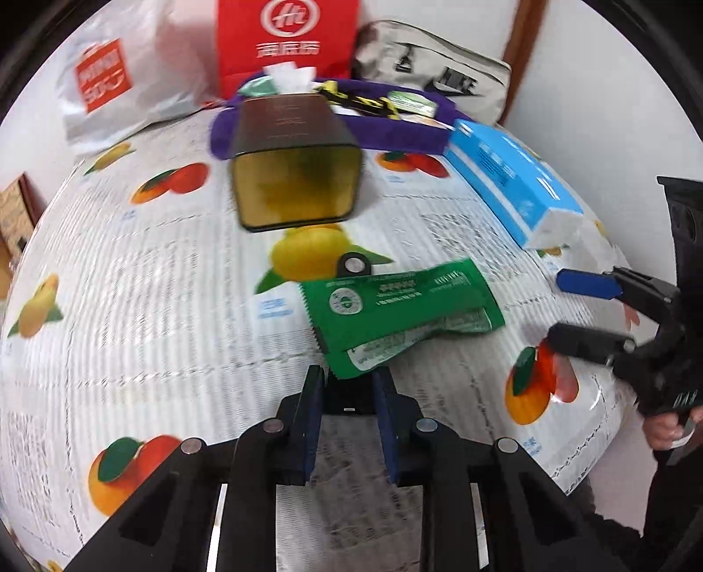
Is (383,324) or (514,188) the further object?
(514,188)

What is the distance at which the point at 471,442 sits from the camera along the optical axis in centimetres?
7.4

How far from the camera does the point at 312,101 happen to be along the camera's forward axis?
171 millimetres

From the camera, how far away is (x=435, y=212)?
0.212 m

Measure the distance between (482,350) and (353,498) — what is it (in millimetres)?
110

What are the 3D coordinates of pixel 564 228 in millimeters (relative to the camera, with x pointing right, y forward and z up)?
(213, 193, 76)

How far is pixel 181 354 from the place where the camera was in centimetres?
12.1

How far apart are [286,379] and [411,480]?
0.077 meters

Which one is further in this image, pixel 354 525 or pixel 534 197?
pixel 534 197

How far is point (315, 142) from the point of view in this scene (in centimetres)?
13.1

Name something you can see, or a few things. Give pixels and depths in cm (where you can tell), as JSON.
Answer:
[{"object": "white shopping bag", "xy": [118, 74]}, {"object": "grey Nike pouch", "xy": [434, 66]}, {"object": "blue tissue pack", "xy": [509, 180], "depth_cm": 19.5}, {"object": "green foil pouch", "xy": [395, 308], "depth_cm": 13.9}, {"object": "purple tray", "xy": [395, 131], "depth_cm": 24.1}, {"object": "red bag", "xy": [286, 39]}]

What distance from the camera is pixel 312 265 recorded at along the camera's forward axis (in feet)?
0.533

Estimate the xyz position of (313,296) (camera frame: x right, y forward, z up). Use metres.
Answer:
(-0.017, 0.135, 0.005)

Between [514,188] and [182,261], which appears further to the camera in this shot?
[514,188]

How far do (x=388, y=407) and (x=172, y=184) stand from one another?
0.250m

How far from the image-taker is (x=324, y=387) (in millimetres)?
119

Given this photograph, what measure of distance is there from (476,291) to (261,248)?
0.465 ft

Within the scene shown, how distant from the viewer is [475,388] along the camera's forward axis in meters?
0.134
